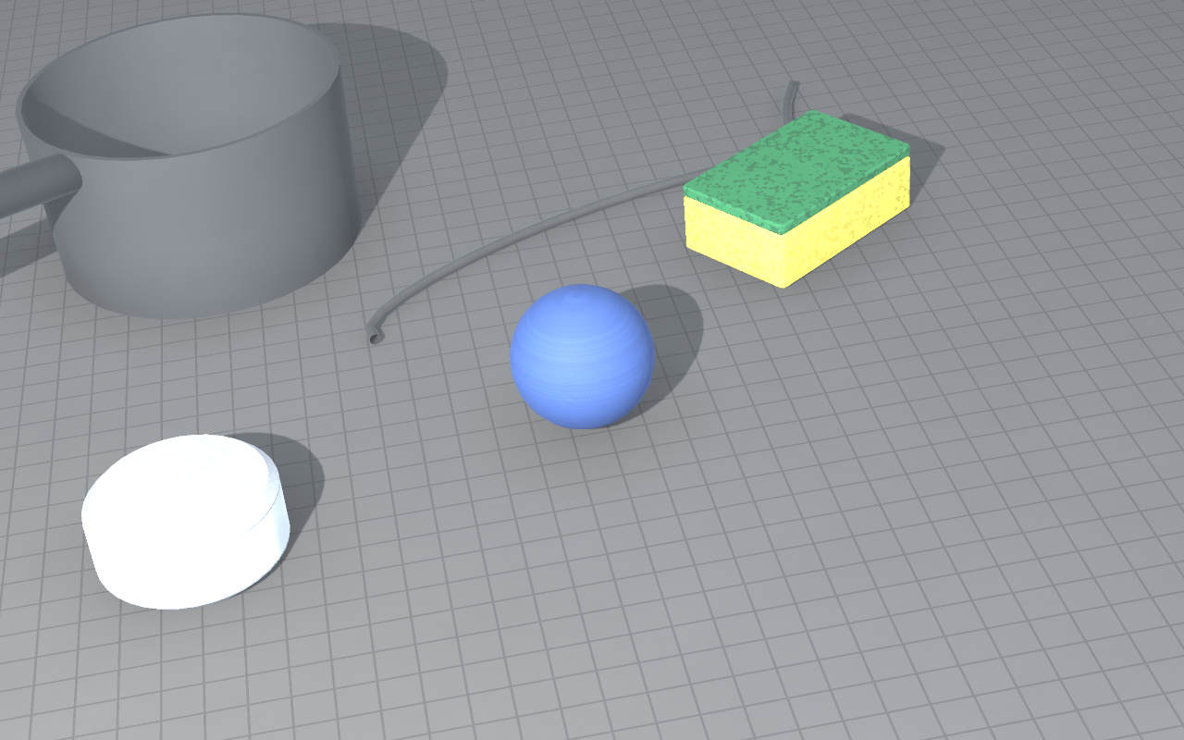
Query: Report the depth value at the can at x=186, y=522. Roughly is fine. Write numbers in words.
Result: Thirty-two inches
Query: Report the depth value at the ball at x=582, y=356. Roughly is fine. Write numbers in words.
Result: Thirty-four inches
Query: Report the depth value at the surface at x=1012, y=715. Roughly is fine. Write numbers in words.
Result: Twenty-nine inches
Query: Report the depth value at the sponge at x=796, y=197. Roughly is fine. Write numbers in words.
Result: Thirty-nine inches
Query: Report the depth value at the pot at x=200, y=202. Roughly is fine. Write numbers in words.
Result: Thirty-nine inches
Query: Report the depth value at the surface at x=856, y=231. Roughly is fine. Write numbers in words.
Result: Forty inches
